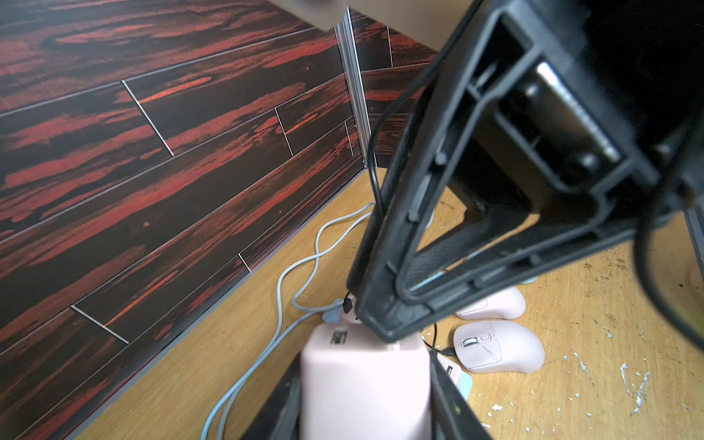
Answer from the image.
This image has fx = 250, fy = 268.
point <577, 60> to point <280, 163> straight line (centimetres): 60
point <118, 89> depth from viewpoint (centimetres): 35
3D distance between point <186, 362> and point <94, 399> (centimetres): 13
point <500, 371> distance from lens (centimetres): 31
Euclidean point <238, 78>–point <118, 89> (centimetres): 19
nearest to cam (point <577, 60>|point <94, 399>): point <577, 60>
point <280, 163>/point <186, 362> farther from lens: point <280, 163>
